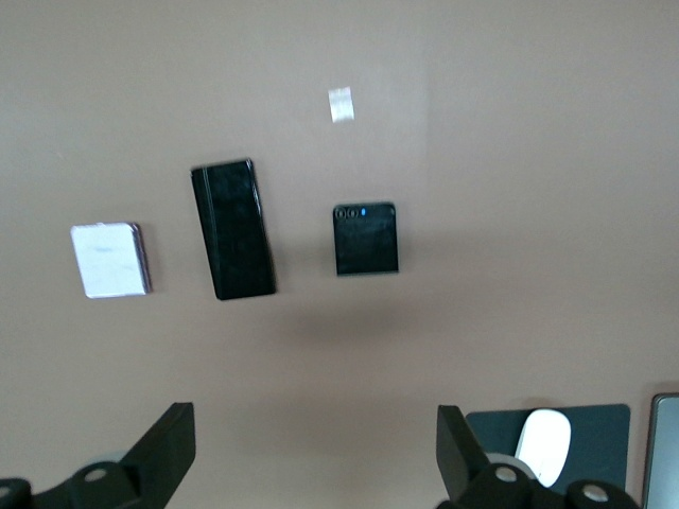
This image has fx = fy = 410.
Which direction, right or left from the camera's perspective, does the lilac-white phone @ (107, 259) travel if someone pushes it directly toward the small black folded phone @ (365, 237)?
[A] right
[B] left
[A]
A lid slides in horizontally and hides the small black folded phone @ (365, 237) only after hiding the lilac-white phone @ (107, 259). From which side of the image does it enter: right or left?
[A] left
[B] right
[A]
